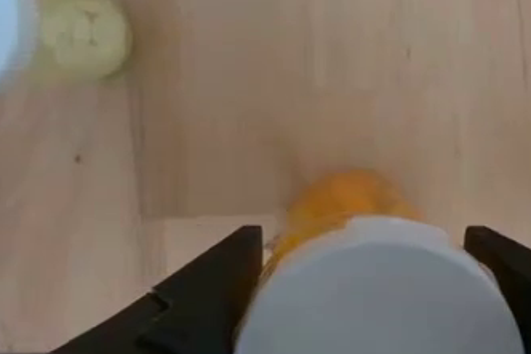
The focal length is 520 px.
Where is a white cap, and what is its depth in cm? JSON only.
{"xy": [371, 322], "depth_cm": 7.2}
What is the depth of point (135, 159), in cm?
13.7
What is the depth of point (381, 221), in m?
0.08
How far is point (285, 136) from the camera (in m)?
0.14
